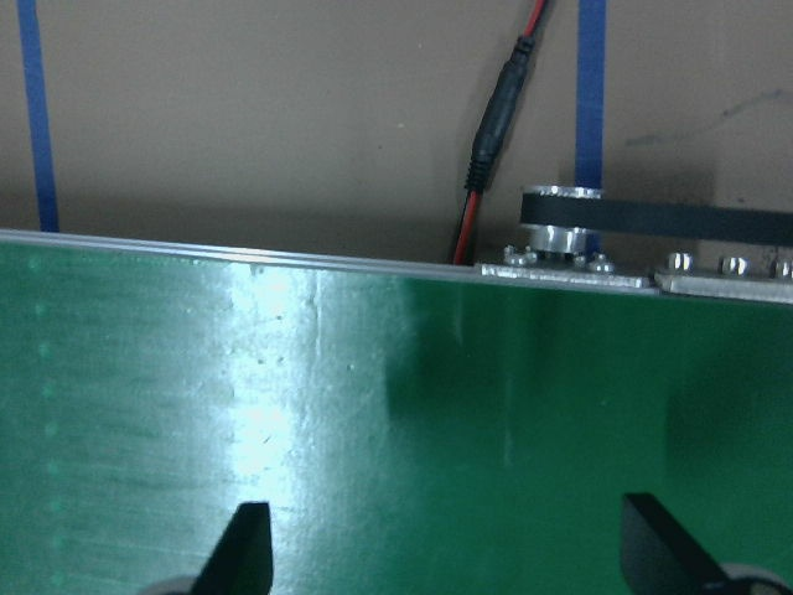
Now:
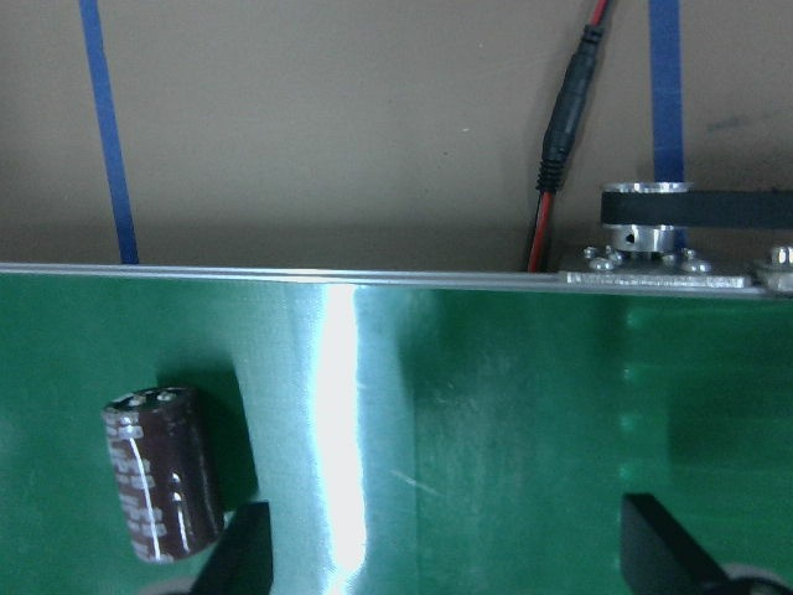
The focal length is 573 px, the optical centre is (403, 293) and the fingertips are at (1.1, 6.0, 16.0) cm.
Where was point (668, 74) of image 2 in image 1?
[592, 89]
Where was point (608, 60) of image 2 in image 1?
[538, 70]
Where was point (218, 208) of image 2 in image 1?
[148, 185]
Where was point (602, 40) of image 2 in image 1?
[533, 51]
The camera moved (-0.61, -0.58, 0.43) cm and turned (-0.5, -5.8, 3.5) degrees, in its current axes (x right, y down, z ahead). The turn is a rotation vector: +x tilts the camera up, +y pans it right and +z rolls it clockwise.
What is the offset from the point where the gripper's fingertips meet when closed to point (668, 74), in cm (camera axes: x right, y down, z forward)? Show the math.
Same point in image 1: (592, 89)
Lens distortion: small
Corrected for the turn = (592, 89) rotated by (0.5, 5.8, -3.5) degrees = (646, 62)
Shift in x = 646 - 668 = -22 px
Pixels from centre = 646 - 403 = 243 px
Depth = (focal length · move right - pixels from centre · move ahead) / shift = (573 · (-0.61) - 243 · 0.43) / (-22) = (-349.53 - 104.49) / (-22) = -454.02 / (-22) = 20.6 cm
Right of the camera = (x - centre x) · depth / focal length = (668 - 403) · 20.6 / 573 = 9.5 cm
Down from the camera = (y - centre y) · depth / focal length = (74 - 293) · 20.6 / 573 = -7.9 cm
Offset = (right, down, depth) - fingertips = (9.5, -7.9, 20.6) - (1.1, 6.0, 16.0) = (8.4, -13.9, 4.6) cm
Between the fingers? no
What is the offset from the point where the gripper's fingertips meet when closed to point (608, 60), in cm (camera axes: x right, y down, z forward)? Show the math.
Same point in image 1: (538, 70)
Lens distortion: small
Corrected for the turn = (538, 70) rotated by (0.5, 5.8, -3.5) degrees = (587, 48)
Shift in x = 587 - 608 = -21 px
Pixels from centre = 587 - 403 = 184 px
Depth = (focal length · move right - pixels from centre · move ahead) / shift = (573 · (-0.61) - 184 · 0.43) / (-21) = (-349.53 - 79.12) / (-21) = -428.65 / (-21) = 20.4 cm
Right of the camera = (x - centre x) · depth / focal length = (608 - 403) · 20.4 / 573 = 7.3 cm
Down from the camera = (y - centre y) · depth / focal length = (60 - 293) · 20.4 / 573 = -8.3 cm
Offset = (right, down, depth) - fingertips = (7.3, -8.3, 20.4) - (1.1, 6.0, 16.0) = (6.2, -14.3, 4.4) cm
Between the fingers? no
